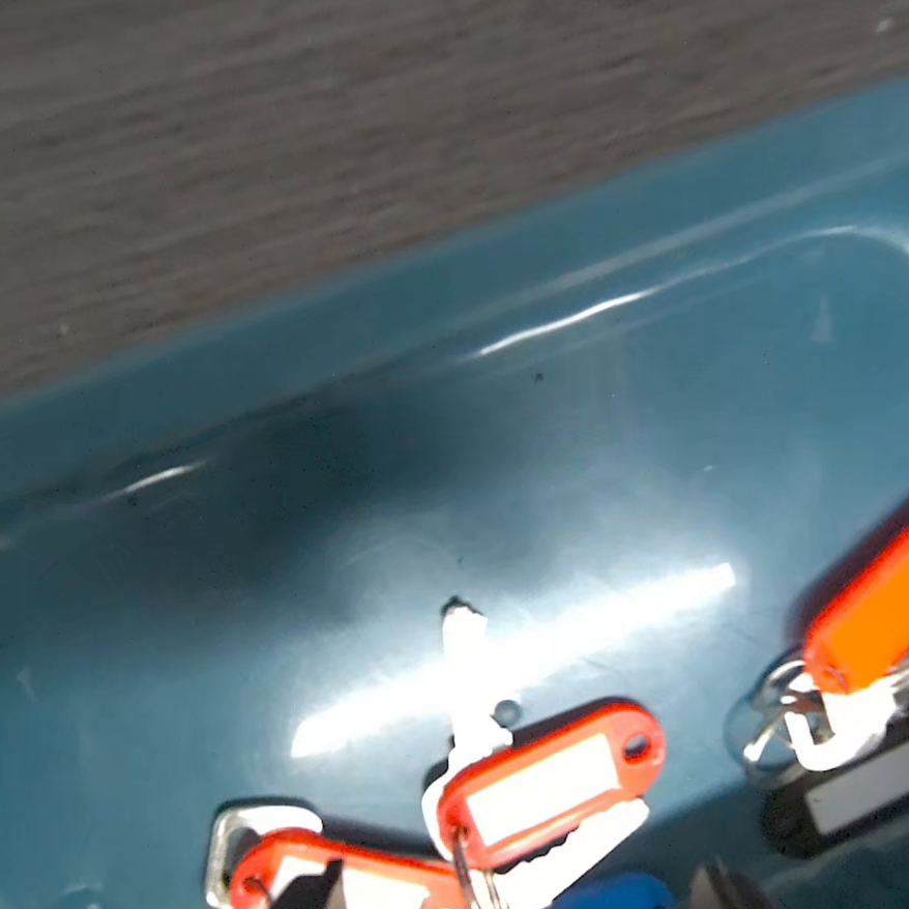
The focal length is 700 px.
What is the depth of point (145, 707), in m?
0.116
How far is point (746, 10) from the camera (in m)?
0.105
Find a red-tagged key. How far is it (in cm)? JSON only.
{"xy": [533, 790], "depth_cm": 13.4}
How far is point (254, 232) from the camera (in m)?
0.102
